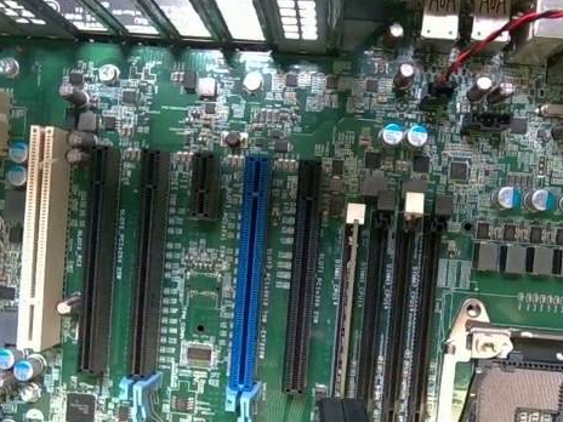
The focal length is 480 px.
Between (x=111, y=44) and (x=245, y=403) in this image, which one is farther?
(x=111, y=44)

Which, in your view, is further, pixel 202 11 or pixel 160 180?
pixel 160 180

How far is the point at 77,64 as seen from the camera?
200 millimetres

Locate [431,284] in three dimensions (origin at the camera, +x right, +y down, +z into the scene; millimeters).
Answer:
(58, 29, 182)

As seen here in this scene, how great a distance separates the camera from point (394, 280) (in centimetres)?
18.5

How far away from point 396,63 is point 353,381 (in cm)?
12.7

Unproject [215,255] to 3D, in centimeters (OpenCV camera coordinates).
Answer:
(-2.6, 1.8, 19.3)

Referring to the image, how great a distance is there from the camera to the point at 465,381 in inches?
7.14

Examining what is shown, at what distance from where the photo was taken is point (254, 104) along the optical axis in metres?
0.194

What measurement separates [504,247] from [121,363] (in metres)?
0.159

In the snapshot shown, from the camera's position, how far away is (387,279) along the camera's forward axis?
0.185m

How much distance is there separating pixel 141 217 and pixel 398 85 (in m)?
0.112

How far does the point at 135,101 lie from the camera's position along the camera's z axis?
0.197 m

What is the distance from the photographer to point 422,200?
0.168 metres

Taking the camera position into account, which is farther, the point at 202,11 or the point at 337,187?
the point at 337,187

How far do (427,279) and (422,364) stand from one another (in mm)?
33

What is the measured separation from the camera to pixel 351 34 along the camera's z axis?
0.191m

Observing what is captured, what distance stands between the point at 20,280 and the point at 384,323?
0.150 metres

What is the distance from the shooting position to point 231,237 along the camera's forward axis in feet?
0.633

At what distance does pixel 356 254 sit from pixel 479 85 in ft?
0.254

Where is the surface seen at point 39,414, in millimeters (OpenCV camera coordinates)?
(-100, 85, 198)
